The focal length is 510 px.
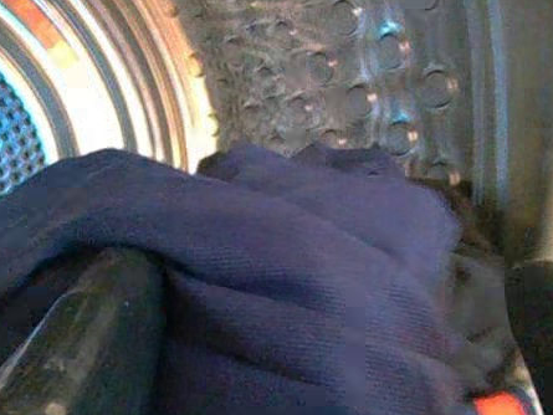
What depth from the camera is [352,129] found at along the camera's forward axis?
14.84 inches

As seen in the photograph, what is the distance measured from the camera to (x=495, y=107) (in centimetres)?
25.5

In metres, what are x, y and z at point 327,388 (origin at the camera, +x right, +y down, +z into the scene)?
(0.008, 0.027, 0.076)

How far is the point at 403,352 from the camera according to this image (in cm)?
8.2

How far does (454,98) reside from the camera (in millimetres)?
285

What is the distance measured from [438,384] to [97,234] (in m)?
0.065

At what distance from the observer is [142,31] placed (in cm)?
48.5

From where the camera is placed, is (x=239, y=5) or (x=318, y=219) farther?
(x=239, y=5)

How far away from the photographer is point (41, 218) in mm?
102

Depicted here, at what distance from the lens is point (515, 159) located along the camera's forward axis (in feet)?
0.801

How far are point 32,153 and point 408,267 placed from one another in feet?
1.534

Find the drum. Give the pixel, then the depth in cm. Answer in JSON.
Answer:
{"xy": [323, 40], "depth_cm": 36.5}

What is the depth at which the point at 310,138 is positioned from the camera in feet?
1.430

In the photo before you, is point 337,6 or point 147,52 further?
point 147,52

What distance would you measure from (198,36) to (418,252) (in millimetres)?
419

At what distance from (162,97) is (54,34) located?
110 mm

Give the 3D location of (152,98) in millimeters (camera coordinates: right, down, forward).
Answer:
(-124, -108, 512)

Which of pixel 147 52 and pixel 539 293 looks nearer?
pixel 539 293
